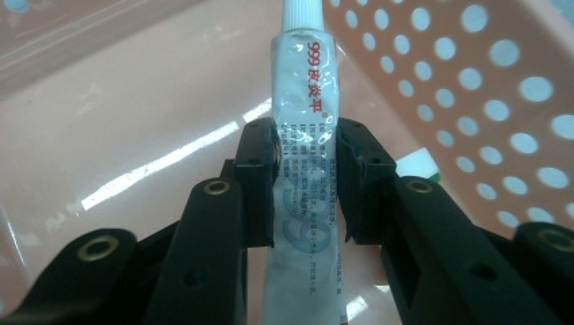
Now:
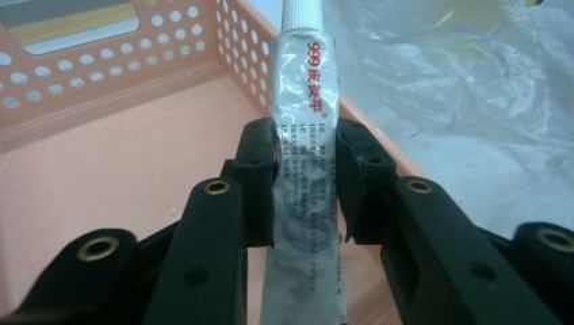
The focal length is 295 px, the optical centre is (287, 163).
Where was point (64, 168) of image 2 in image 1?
[68, 140]
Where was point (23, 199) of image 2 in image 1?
[25, 191]
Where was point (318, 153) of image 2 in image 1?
moved
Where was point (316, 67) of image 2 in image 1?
moved
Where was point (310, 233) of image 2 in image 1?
moved
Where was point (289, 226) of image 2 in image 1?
moved
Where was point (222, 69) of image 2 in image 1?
out of view
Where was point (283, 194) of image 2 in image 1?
moved
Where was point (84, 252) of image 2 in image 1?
on the gripper
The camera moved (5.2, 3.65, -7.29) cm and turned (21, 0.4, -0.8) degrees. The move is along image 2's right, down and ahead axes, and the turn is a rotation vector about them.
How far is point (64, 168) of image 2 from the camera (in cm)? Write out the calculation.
Same point in image 1: (68, 140)
Lens distortion: small
With the camera's turn undone = (68, 140) rotated by (-21, -0.4, 0.8) degrees = (56, 247)
Disparity in y = 247 − 168 = 79 px
Pixels from centre = 247 − 163 = 84 px
Depth = (focal length × move down − pixels from centre × move ahead) ÷ disparity = (295 × 3.65 − 84 × (-7.29)) ÷ 79 = (1076.75 − (-612.36)) ÷ 79 = 1689.11 ÷ 79 = 21.4 cm
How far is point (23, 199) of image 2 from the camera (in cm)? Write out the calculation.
Same point in image 1: (25, 191)
Lens distortion: small
With the camera's turn undone = (25, 191) rotated by (-21, -0.4, 0.8) degrees = (-9, 306)
Disparity in y = 306 − 199 = 107 px
Pixels from centre = 306 − 163 = 143 px
Depth = (focal length × move down − pixels from centre × move ahead) ÷ disparity = (295 × 3.65 − 143 × (-7.29)) ÷ 107 = (1076.75 − (-1042.47)) ÷ 107 = 2119.22 ÷ 107 = 19.8 cm
